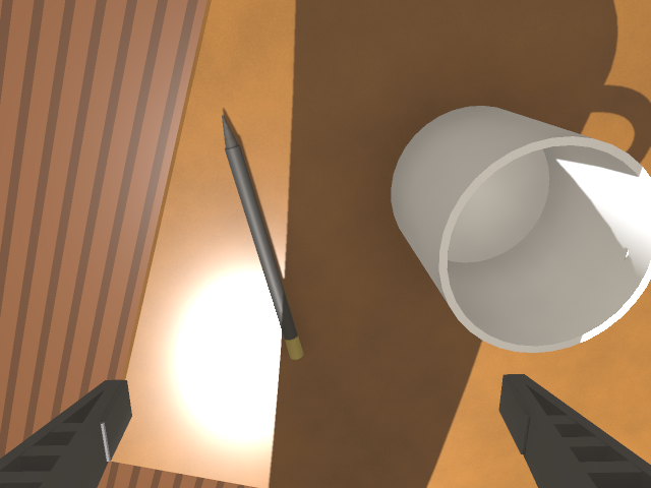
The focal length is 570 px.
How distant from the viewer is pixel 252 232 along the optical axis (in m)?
0.278

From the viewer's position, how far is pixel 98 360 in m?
1.355

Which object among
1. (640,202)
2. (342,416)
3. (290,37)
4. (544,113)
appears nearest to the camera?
(640,202)

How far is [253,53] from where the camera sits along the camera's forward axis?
25.6 cm

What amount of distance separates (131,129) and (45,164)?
0.647 feet

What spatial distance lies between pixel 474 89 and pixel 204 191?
0.454 feet

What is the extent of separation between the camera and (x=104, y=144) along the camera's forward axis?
3.884 ft

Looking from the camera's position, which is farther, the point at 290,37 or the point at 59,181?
the point at 59,181

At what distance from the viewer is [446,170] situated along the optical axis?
0.714 feet

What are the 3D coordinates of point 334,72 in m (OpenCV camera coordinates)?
(0.004, -0.079, 0.262)

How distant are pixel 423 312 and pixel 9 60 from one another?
1122 mm

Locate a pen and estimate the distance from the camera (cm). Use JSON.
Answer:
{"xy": [261, 241], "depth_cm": 28.0}

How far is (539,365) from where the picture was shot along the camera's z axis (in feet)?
1.075

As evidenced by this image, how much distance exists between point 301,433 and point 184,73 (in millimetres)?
975

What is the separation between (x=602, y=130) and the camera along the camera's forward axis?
28.2 cm

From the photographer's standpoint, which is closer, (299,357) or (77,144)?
(299,357)

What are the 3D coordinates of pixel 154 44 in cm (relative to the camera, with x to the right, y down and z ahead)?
(-34.0, -39.6, 112.5)

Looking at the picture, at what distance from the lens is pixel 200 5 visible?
1108mm

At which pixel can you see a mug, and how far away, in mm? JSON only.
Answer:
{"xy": [525, 226], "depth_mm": 292}
